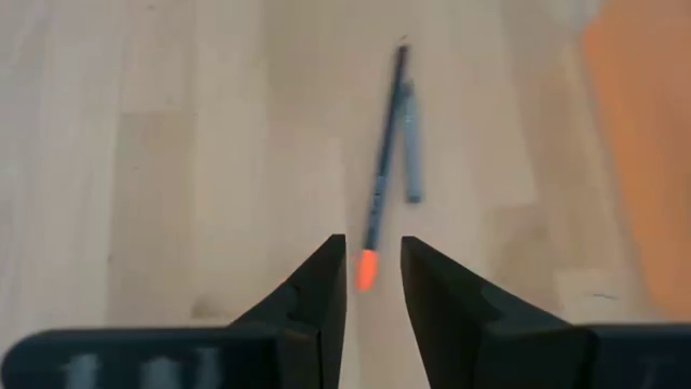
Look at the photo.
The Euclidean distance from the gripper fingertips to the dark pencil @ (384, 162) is 13.3 cm.
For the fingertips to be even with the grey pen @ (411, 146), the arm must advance 14.1 cm.
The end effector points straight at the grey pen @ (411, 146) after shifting 3.6 cm to the right and 0.2 cm up.
